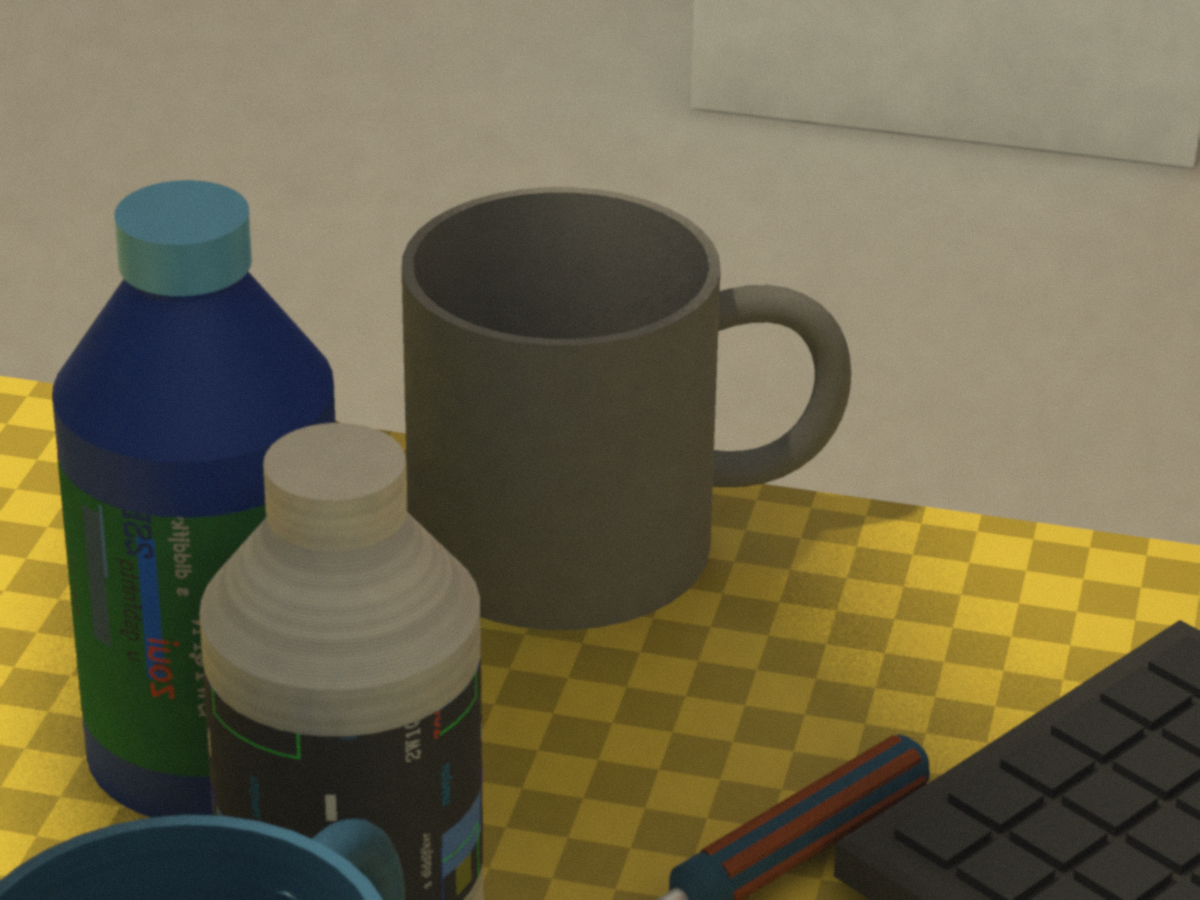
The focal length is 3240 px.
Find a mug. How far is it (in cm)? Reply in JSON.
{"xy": [583, 423], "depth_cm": 81.1}
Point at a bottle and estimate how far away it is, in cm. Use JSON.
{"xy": [169, 475], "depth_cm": 72.2}
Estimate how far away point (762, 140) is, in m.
2.390
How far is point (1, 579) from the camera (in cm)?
86.1
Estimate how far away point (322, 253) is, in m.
2.241
